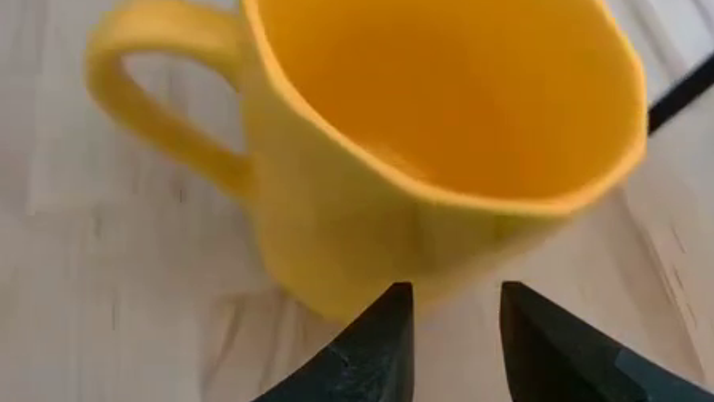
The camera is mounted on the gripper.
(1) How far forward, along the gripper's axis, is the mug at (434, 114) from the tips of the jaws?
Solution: 2.7 inches
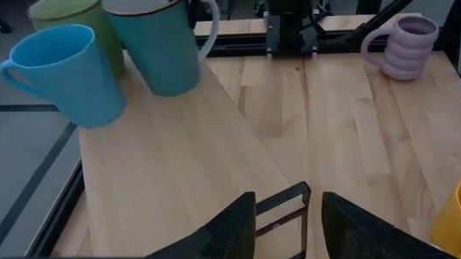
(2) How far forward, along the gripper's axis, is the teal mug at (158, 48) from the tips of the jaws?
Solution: 10.2 inches
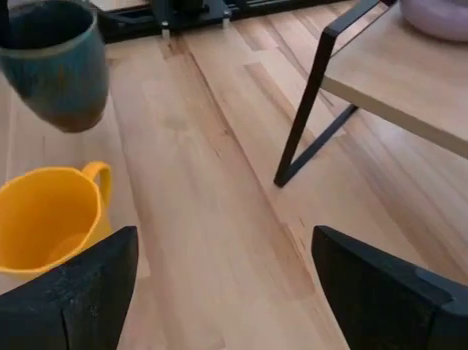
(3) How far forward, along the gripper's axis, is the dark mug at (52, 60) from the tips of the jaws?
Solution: 7.7 inches
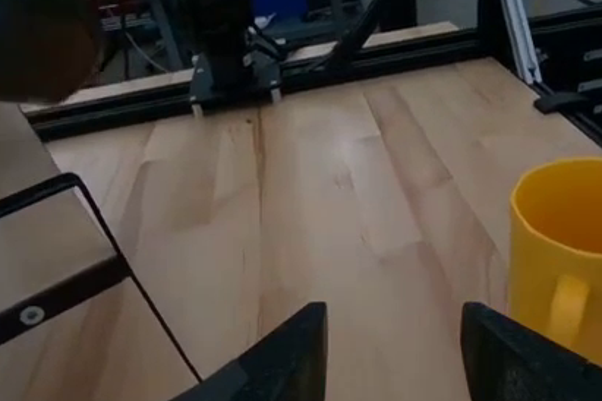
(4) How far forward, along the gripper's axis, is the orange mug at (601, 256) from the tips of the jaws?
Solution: 4.0 inches
